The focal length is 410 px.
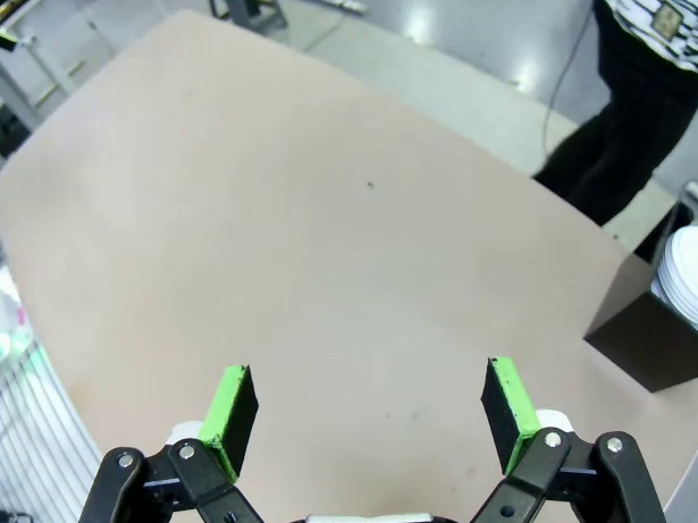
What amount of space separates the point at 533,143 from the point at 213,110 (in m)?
1.42

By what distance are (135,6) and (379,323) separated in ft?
12.26

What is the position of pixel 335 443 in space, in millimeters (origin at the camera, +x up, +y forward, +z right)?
(-178, 379, -13)

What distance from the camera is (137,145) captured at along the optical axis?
592mm

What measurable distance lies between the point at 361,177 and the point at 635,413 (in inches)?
16.63

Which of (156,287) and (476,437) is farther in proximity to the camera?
(156,287)

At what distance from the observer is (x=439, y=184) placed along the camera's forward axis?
48.7 cm

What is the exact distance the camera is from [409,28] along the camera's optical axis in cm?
201.8

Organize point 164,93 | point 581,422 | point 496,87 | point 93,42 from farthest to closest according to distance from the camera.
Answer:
1. point 93,42
2. point 496,87
3. point 164,93
4. point 581,422

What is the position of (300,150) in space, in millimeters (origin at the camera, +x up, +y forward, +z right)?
(148, 537, -65)

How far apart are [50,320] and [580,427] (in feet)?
2.23

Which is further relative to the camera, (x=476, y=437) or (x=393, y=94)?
(x=393, y=94)

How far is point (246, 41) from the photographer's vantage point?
0.67 meters

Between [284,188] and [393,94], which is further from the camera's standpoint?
[393,94]

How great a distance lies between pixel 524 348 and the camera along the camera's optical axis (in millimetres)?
393

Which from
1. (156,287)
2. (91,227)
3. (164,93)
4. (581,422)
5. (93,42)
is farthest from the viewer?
(93,42)

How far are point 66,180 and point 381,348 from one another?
23.50 inches

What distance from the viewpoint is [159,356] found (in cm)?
43.9

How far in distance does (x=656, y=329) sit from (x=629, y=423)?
13.1 centimetres

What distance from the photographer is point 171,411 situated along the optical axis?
1.346 ft

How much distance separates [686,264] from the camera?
25.9cm

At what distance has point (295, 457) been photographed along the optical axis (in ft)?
1.24

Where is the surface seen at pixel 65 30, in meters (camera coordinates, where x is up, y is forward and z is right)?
(2.289, 2.902, -2.774)
